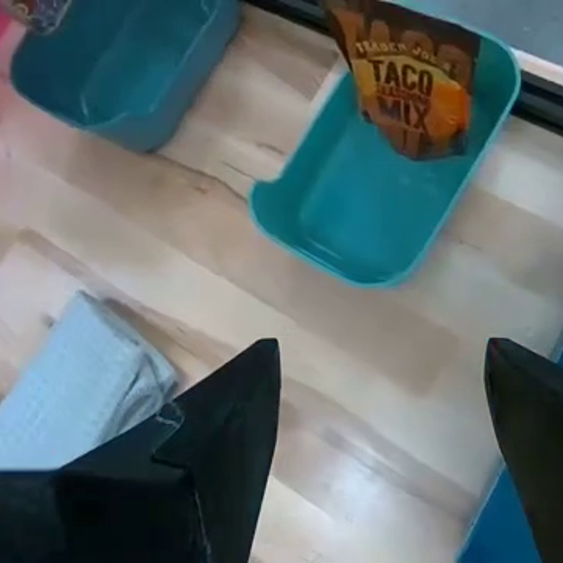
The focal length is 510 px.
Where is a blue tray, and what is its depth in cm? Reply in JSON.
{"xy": [114, 72], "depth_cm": 38.8}
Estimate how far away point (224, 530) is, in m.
0.070
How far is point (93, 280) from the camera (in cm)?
36.3
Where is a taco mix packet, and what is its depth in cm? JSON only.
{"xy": [408, 52], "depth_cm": 23.9}
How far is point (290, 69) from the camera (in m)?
0.363
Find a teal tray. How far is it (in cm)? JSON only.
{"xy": [357, 204], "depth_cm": 33.1}
